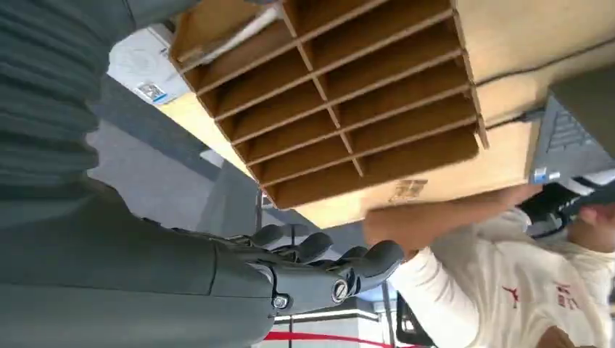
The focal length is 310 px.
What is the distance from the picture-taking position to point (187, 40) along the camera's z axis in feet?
0.80
